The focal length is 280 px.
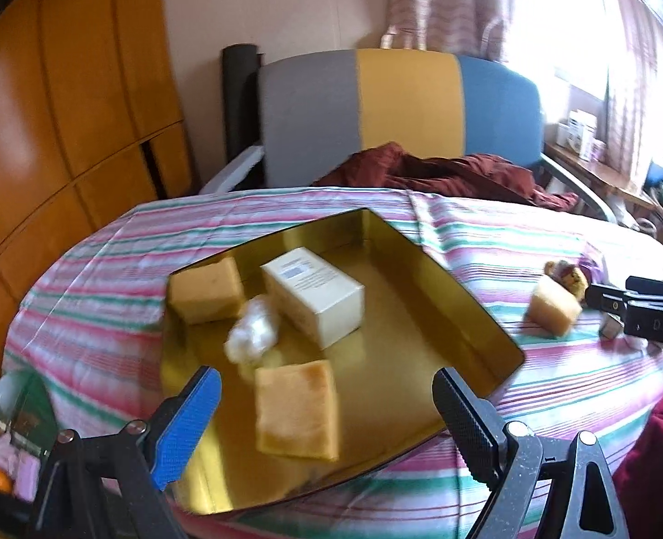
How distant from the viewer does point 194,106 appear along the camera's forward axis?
3.695ft

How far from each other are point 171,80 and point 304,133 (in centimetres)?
80.7

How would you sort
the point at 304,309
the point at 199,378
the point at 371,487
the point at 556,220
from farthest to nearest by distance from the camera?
the point at 556,220 → the point at 304,309 → the point at 371,487 → the point at 199,378

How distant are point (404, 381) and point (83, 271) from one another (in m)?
0.65

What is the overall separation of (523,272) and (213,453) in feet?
1.40

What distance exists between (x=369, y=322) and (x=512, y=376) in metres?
0.15

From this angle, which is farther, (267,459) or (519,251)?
(519,251)

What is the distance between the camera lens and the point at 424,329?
272 millimetres

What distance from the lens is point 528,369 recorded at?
0.22 metres

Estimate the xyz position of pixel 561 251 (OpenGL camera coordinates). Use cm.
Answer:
(39.5, 3.8, -36.4)

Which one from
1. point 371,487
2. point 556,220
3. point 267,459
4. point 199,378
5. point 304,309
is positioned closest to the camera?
point 199,378

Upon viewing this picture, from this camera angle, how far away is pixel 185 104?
111.6cm

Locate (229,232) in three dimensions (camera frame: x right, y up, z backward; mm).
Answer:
(-176, 66, -464)

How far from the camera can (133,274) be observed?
40.6 centimetres

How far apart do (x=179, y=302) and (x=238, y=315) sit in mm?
71

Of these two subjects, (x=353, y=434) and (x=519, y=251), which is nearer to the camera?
(x=353, y=434)

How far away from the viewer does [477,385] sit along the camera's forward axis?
21.7cm

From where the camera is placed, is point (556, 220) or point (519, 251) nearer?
point (519, 251)

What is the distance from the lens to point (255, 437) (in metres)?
0.20

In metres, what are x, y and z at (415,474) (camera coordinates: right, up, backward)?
(0.064, -0.151, -0.163)

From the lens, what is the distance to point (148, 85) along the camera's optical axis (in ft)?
2.75

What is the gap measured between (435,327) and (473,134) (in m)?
0.91

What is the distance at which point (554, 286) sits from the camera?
254 millimetres
